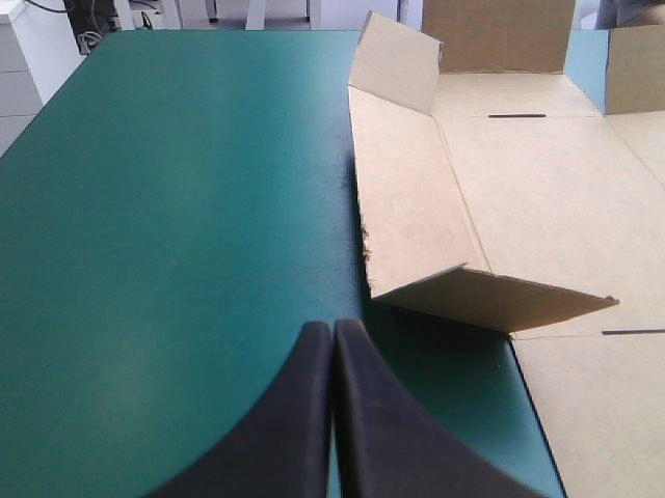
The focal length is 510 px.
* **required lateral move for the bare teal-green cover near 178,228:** left
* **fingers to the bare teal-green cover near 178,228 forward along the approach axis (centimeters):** 28.3
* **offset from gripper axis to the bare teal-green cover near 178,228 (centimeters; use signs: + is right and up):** (-11.9, -7.8)
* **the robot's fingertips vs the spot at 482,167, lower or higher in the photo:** lower
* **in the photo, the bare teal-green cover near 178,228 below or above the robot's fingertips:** above
